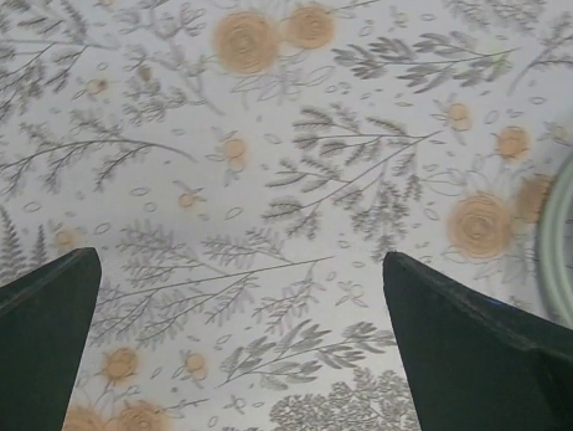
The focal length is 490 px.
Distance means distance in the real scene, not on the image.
distance between the point at (333, 136) and the point at (435, 25) ... 9.4 cm
distance between the point at (485, 386) and the point at (239, 199) ... 21.6 cm
distance between the point at (263, 109) and the point at (517, 237) ... 17.4 cm
the point at (517, 237) depth from viewpoint ... 31.0 cm
depth of the point at (94, 425) ... 28.7 cm
less depth (the point at (333, 136) vs the point at (485, 386)) ... the point at (485, 386)
the point at (435, 25) depth from viewpoint ... 30.5 cm
the point at (239, 199) depth estimate ... 29.5 cm
